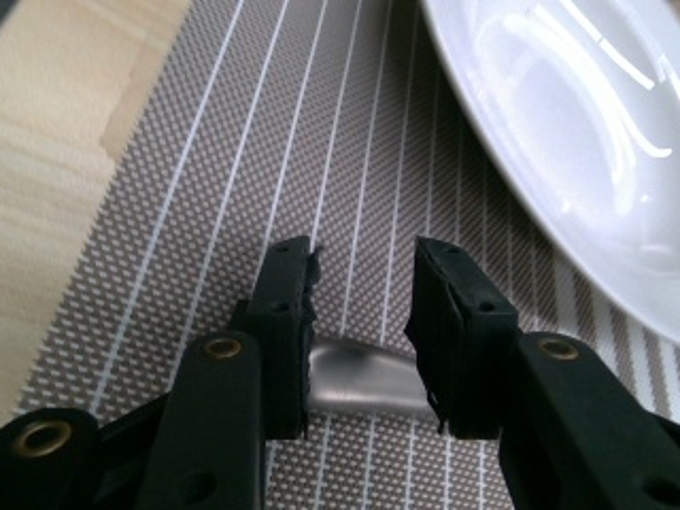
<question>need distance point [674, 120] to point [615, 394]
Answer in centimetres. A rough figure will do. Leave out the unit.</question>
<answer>23</answer>
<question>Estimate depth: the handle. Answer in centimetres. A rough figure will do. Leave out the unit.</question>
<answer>9</answer>
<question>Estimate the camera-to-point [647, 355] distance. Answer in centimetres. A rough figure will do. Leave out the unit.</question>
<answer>19</answer>
